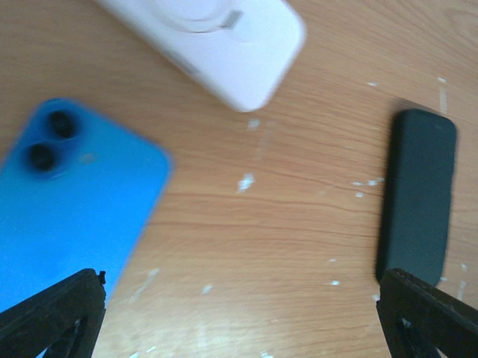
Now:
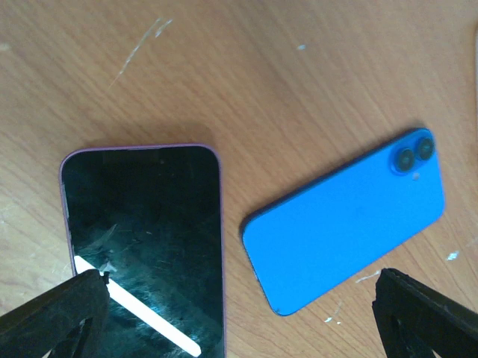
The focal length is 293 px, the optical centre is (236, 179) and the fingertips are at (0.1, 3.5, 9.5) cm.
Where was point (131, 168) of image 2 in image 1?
out of view
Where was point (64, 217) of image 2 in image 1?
out of view
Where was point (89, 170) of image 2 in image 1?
out of view
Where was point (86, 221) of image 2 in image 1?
out of view
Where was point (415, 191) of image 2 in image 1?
[105, 172]
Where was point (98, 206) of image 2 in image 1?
out of view
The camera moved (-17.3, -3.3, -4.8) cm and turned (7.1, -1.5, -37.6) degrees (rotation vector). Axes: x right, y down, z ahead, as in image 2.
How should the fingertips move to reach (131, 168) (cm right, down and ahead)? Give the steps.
In image 1: out of view, so can't triangulate
Estimated depth ≈ 13.2 cm
Right of the camera = (x − centre x) × depth ÷ focal length = (131 − 236) × 13.2 ÷ 293 = -4.7 cm
Down from the camera = (y − centre y) × depth ÷ focal length = (168 − 179) × 13.2 ÷ 293 = -0.5 cm
Offset = (right, down, depth) − fingertips = (-4.7, -0.5, 13.2) − (0.1, 3.5, 9.5) = (-4.8, -4.0, 3.7) cm
Between the fingers? no
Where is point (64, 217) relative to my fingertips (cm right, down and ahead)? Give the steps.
In image 1: out of view, so can't triangulate
Estimated depth ≈ 12.8 cm
Right of the camera = (x − centre x) × depth ÷ focal length = (64 − 236) × 12.8 ÷ 293 = -7.5 cm
Down from the camera = (y − centre y) × depth ÷ focal length = (217 − 179) × 12.8 ÷ 293 = 1.7 cm
Offset = (right, down, depth) − fingertips = (-7.5, 1.7, 12.8) − (0.1, 3.5, 9.5) = (-7.6, -1.8, 3.3) cm
Between the fingers? no
